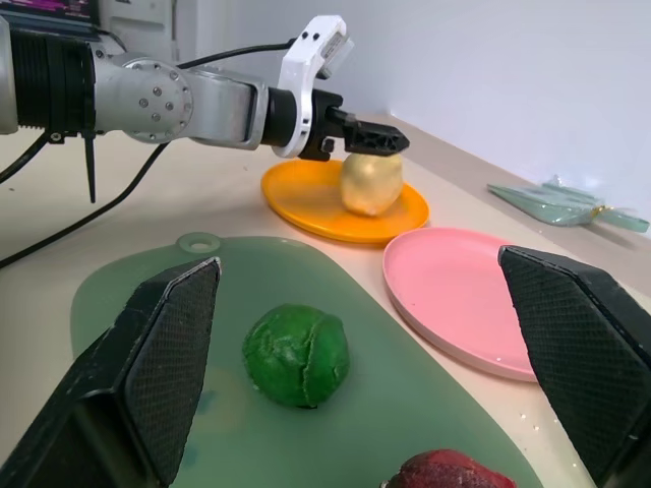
Is the spot at pixel [162, 440] or the pale yellow pear-like toy fruit at pixel [371, 183] the nearer one?
Answer:
spot at pixel [162, 440]
I'm trying to tell which is farther from the camera, the spot at pixel [563, 261] or the spot at pixel [365, 395].
Answer:
spot at pixel [365, 395]
What distance separates the spot at pixel [278, 243] from the pale yellow pear-like toy fruit at pixel [371, 183]? Give it in mm. Digits only.
Answer:
130
Who's closer to the camera, the spot at pixel [417, 420] or the spot at pixel [386, 255]?
Answer:
spot at pixel [417, 420]
What's the length of the vector from the spot at pixel [365, 395] to the spot at pixel [162, 440]? Give it in mm. Digits only.
Answer:
202
What's the z-distance of the spot at pixel [278, 243] from the camera? Give it in mm. Digits only.
Answer:
382
How much distance separates the camera from the spot at pixel [49, 319]? Give it in mm. Digits only.
Answer:
261
